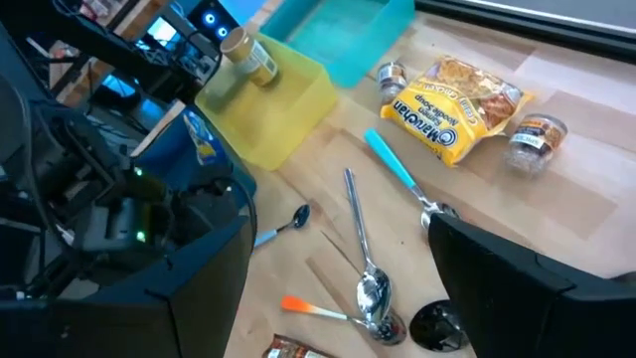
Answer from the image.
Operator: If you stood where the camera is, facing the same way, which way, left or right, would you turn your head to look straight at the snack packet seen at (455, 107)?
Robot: right
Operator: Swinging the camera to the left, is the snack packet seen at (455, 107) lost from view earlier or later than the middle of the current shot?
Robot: earlier
